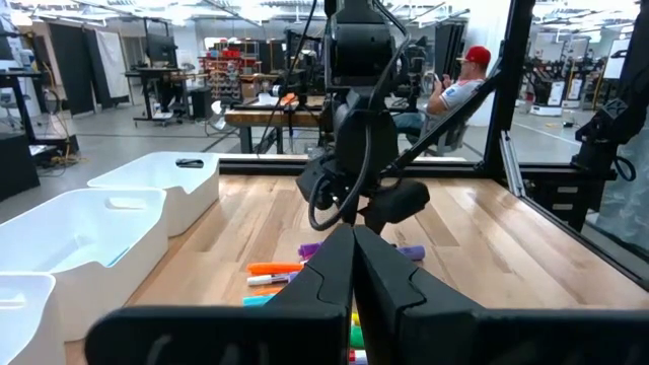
[request] Would lining up on the white cap @ (265, 279) mean heading right? Write 1 for yes and 0 for no.
[reply] 0
[request] How much should the hand move up or down, in its own frame, to line up with the white cap @ (265, 279) (cm)? Use signs: + is down.
[reply] 18.4
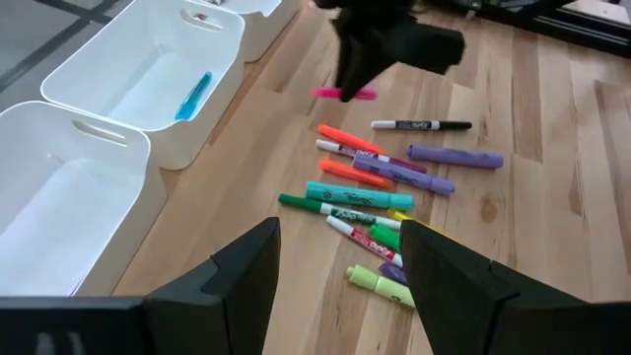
[request] Would lining up on the white cap @ (378, 123) mean heading right? Write 1 for yes and 0 for no.
[reply] 1
[request] How much should the hand move up or down, in its own frame, to line up with the red marker @ (380, 249) (cm)? Count down as positive.
[reply] 12.3
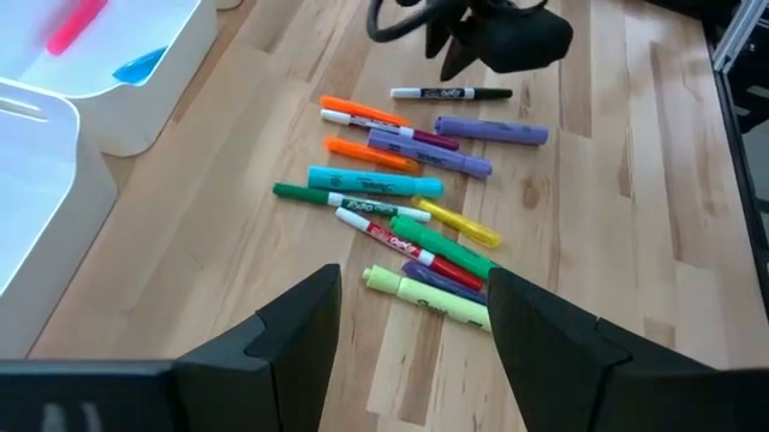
[request] Would lining up on the white cap @ (332, 115) mean heading right? Write 1 for yes and 0 for no.
[reply] 0
[request] How much should the hand move up or down, in its own frame, to line up with the white cap @ (332, 115) (cm)? Use signs: + is down.
[reply] -2.2
